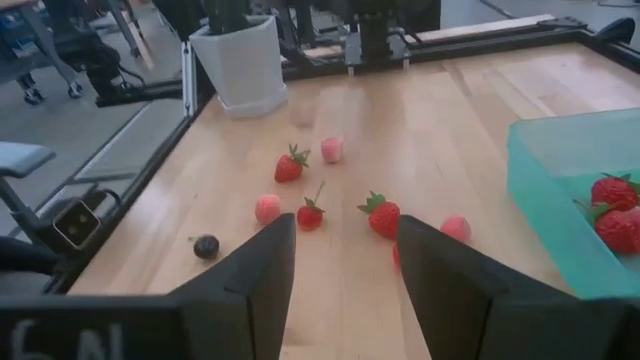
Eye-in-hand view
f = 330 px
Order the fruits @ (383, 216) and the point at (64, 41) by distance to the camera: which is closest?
The fruits @ (383, 216)
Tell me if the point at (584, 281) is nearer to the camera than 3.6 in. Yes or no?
No
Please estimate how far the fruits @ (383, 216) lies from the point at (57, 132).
Roughly 154.7 in
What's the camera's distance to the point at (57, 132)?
Roughly 124.6 in
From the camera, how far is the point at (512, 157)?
Roughly 12.3 in
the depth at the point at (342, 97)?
Roughly 23.0 in
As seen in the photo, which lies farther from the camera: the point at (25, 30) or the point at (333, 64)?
The point at (25, 30)
